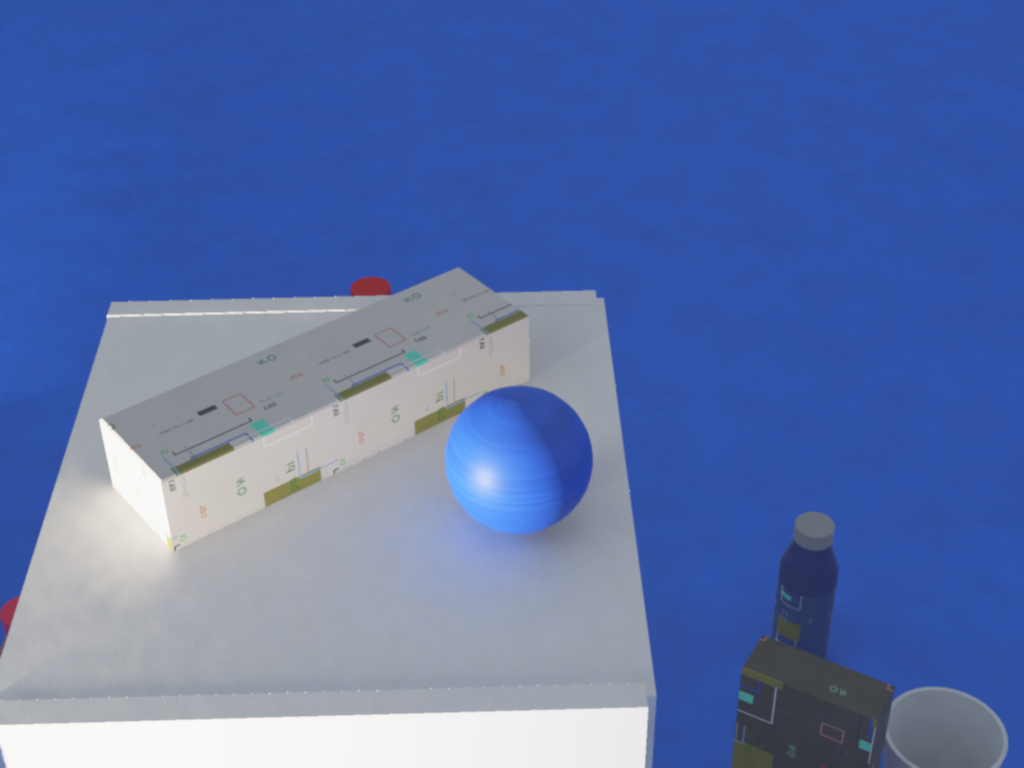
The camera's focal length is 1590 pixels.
Query: Depth estimate for the ball seen at 519,459, please. Answer in mm. Reply in plain English.
Result: The ball seen at 519,459 appears at a camera distance of 581mm.
Query: How much distance separates the camera from the bottle seen at 807,586? Answer in mm. Reply in plain English.
Result: From the lens, the bottle seen at 807,586 is about 1218mm away.
Query: Report the point-to-point distance between the box seen at 313,405 and point 949,450. Answer in mm. Reply in plain English.
Result: The distance separating the box seen at 313,405 and point 949,450 is roughly 1001mm.
Query: Which one's further back, point 940,753 or the box seen at 313,405? Reply in plain English.
Result: Ranking point 940,753 and the box seen at 313,405 by depth, the farther comes out as point 940,753.
